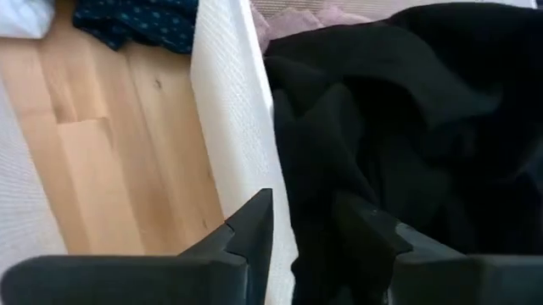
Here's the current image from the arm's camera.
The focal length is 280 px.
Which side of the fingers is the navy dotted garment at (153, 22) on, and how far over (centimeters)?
Left: 13.3 cm.

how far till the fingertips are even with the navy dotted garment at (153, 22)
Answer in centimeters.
About 21.2 cm.

